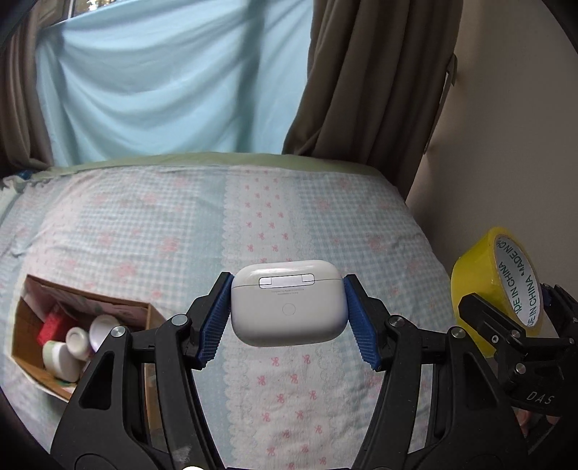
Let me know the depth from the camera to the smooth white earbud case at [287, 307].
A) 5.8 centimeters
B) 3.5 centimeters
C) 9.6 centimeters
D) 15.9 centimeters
C
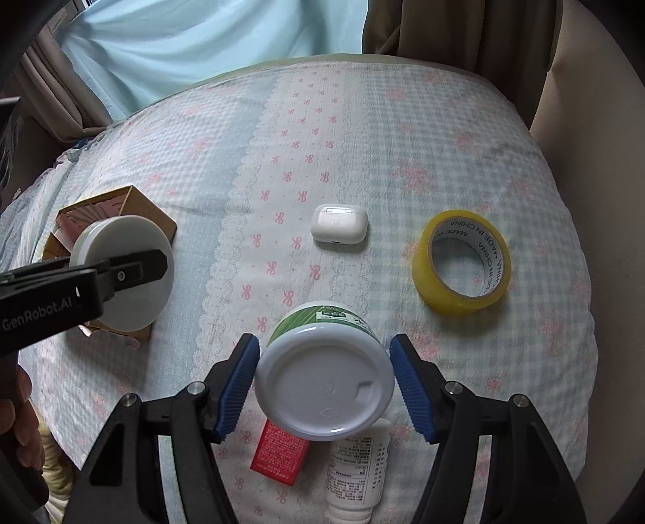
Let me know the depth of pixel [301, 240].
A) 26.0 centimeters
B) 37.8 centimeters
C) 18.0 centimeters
A
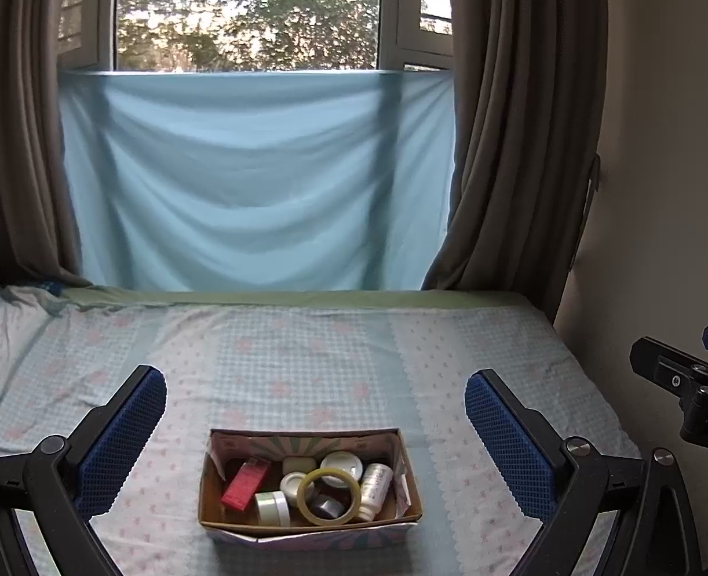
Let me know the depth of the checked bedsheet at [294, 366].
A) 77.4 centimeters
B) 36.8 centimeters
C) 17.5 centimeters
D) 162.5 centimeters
A
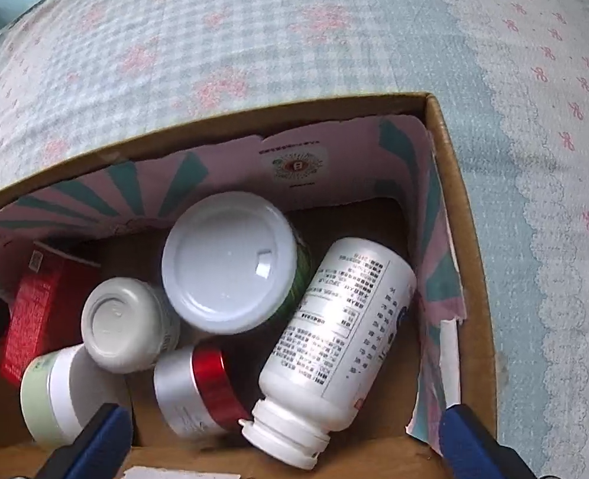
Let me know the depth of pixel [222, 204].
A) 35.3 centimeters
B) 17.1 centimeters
B
